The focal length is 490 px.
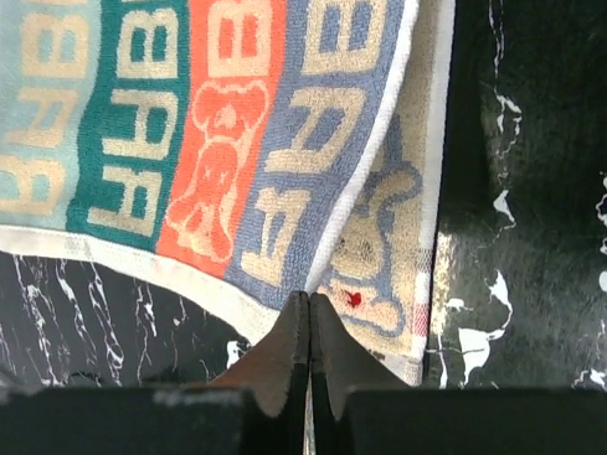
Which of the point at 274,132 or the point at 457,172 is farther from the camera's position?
the point at 274,132

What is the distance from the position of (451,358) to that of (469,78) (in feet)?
0.379

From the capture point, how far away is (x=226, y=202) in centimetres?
22.1

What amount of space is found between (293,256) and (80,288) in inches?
11.50

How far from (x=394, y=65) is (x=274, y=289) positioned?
0.098 m

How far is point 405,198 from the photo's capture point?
0.194 m

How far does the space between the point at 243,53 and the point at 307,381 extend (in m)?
0.170

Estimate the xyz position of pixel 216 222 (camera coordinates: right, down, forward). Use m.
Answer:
(-0.040, -0.002, 0.224)

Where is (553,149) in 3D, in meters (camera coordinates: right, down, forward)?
(0.084, -0.026, 0.162)

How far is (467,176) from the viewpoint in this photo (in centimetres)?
18.2

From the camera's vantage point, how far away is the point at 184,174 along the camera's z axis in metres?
0.240

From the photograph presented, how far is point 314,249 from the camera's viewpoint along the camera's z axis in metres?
0.188

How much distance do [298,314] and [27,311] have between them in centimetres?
48.8

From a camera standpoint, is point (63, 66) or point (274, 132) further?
point (63, 66)

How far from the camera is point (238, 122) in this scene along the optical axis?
0.220 m

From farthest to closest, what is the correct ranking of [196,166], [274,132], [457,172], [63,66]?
[63,66]
[196,166]
[274,132]
[457,172]

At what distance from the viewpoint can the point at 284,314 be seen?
4.83 inches

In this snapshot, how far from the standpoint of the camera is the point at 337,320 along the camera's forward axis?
117 mm

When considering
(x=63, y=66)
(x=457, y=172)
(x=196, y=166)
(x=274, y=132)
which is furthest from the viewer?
(x=63, y=66)

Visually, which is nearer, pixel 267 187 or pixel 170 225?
pixel 267 187

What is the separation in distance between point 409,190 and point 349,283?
52 mm

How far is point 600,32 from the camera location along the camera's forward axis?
0.145 metres

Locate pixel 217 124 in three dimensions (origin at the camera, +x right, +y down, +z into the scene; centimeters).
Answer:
(-4.0, -4.8, 22.9)
